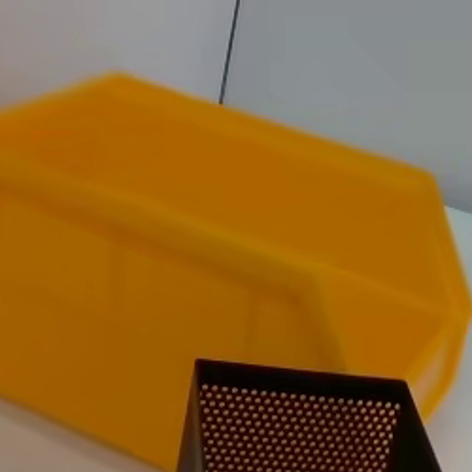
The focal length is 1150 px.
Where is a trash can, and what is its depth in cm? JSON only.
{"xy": [174, 270], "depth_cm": 45.1}
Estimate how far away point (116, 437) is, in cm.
49.0
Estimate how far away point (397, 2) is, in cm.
84.7
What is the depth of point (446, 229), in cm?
55.2
